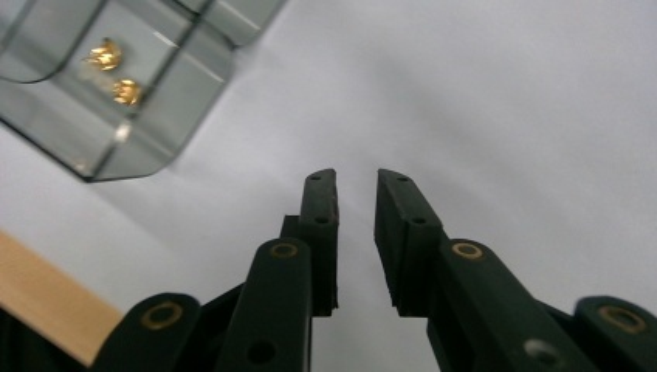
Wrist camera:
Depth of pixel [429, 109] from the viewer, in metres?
Pixel [429, 109] lies at roughly 0.139 m from the camera.
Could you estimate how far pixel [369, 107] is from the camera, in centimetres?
From where the picture was taken, pixel [369, 107] is about 13.9 cm away.
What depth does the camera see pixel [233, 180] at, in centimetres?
In camera coordinates, pixel [233, 180] has a depth of 14.2 cm.
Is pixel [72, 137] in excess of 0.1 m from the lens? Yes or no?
yes
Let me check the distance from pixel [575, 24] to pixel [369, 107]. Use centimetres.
The Euclidean distance from pixel [575, 24] to pixel [369, 107] measures 9.0 cm.
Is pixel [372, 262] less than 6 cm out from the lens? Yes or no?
no
